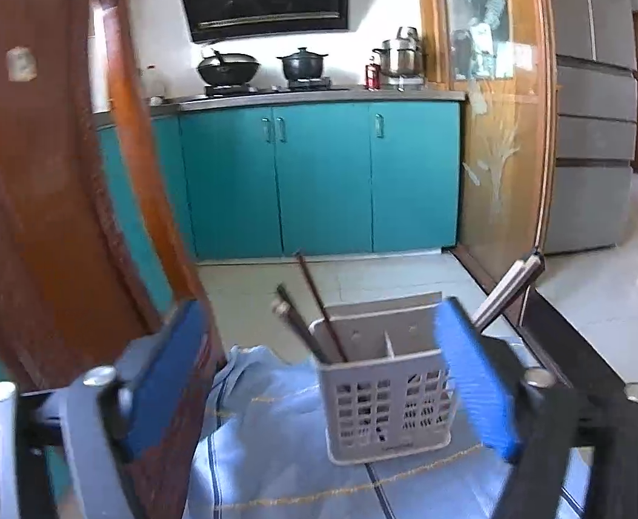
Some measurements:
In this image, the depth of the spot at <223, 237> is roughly 1715 millimeters.
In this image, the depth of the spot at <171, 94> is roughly 1848 millimeters.
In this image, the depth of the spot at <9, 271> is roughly 152 millimeters.
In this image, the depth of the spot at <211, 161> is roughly 1562 millimeters.
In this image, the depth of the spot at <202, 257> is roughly 1754 millimeters.
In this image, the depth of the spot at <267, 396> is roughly 454 millimeters.
